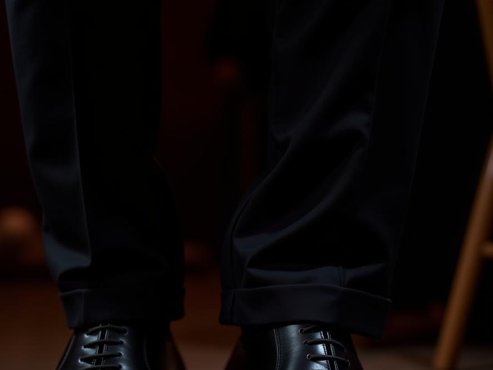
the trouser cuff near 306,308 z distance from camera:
673 mm
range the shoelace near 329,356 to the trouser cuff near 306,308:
40 mm
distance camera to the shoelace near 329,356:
656 mm
